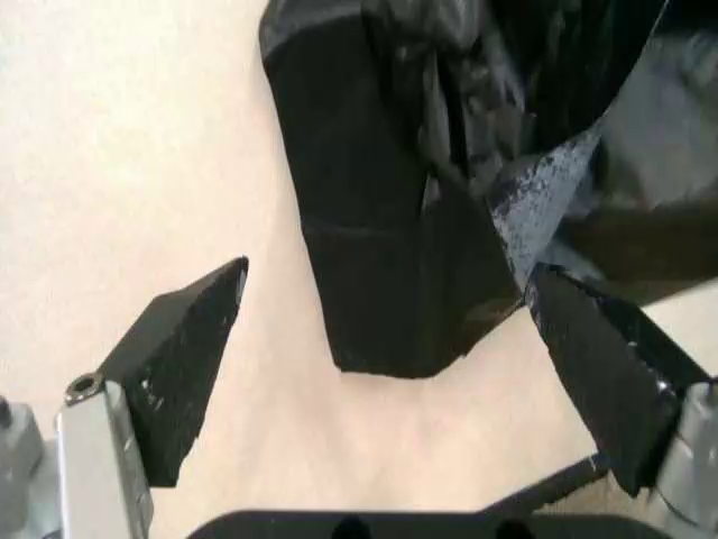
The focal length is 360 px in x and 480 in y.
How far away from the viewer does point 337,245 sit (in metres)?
0.295

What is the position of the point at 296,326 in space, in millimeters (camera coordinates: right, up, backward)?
(-56, -38, -347)

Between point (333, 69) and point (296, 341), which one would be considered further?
point (296, 341)

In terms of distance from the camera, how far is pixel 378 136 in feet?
0.828

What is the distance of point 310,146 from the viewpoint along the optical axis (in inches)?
10.39

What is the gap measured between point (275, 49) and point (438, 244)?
0.514 feet

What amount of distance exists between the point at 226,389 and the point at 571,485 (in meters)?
0.581

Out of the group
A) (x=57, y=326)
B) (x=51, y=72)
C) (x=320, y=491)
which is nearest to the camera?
(x=51, y=72)

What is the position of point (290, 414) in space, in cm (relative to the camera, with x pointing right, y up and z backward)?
(-7.0, -11.4, -38.9)

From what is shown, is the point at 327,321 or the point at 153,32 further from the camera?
the point at 327,321

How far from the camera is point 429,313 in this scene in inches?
12.17

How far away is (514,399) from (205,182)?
417mm

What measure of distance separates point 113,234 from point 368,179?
0.194 m

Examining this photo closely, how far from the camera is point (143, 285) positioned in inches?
11.57

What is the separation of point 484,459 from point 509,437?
0.043 metres

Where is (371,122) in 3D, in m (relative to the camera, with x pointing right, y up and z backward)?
(0.012, 0.077, -0.249)

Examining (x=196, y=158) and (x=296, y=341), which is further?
(x=296, y=341)

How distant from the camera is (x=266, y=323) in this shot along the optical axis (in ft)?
1.108

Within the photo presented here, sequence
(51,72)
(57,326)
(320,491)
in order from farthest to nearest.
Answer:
(320,491) → (57,326) → (51,72)

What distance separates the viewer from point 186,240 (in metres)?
0.289

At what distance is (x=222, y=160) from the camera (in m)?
0.271

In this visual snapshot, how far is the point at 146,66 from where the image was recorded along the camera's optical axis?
0.235 meters

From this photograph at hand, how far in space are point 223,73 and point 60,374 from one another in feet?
0.779
